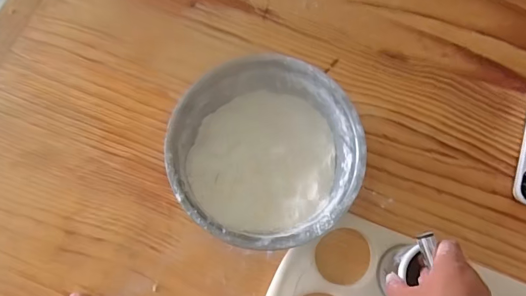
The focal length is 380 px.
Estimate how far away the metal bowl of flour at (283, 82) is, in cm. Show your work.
Edge pixels: (164, 151), (366, 151)
True size ≈ 24.9 cm
Size in pixels = 366 - 164 = 202 px
Depth = focal length · true size / size in pixels = 380 · 24.9 / 202 = 46.8 cm
